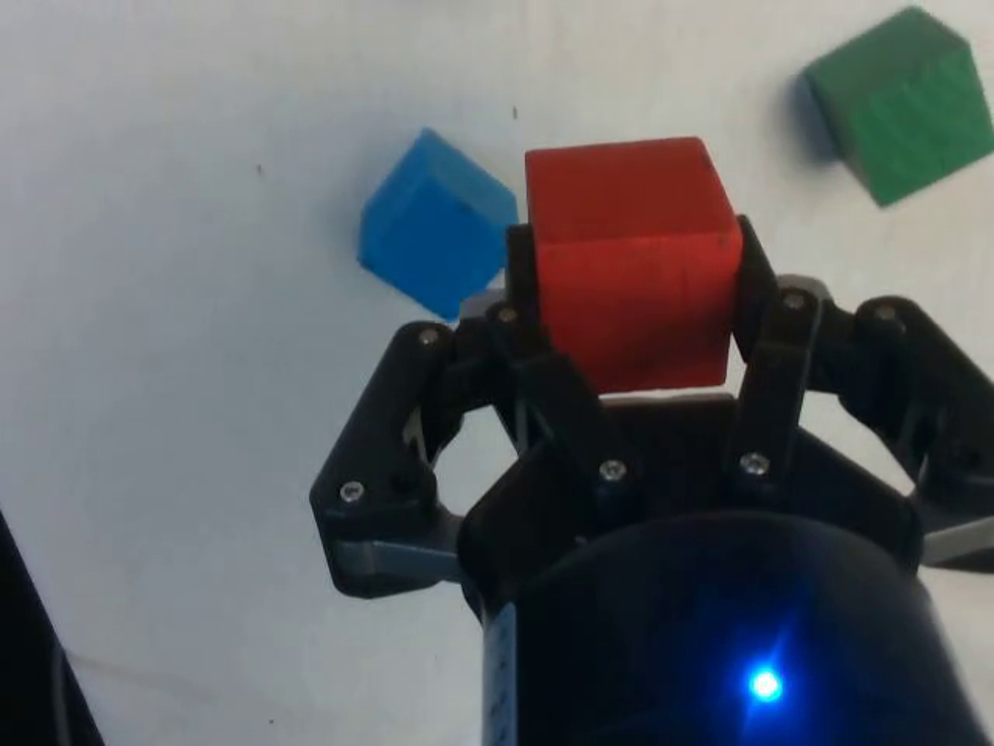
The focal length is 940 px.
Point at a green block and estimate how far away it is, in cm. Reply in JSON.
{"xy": [906, 104], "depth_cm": 35.8}
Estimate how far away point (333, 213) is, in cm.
42.8
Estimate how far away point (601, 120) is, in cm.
40.6
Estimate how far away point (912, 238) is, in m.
0.45
